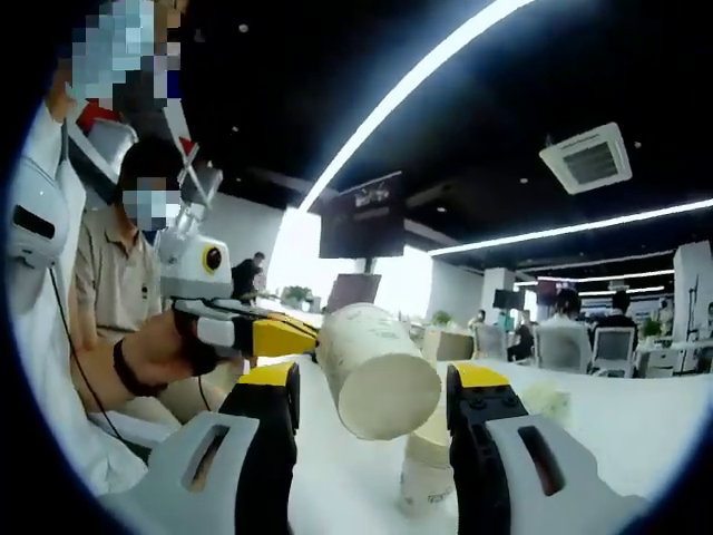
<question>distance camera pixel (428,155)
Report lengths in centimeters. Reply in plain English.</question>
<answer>Looking through the camera, pixel (428,155) is about 273 cm away.</answer>
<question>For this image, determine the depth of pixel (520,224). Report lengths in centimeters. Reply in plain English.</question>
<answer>The camera is separated from pixel (520,224) by 360 cm.</answer>
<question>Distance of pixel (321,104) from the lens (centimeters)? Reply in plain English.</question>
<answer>The depth of pixel (321,104) is 218 cm.</answer>
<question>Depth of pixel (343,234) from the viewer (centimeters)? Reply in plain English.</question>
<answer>From the lens, pixel (343,234) is about 121 cm away.</answer>
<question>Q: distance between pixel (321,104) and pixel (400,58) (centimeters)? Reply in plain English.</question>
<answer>The straight-line distance between pixel (321,104) and pixel (400,58) is 107 cm.</answer>
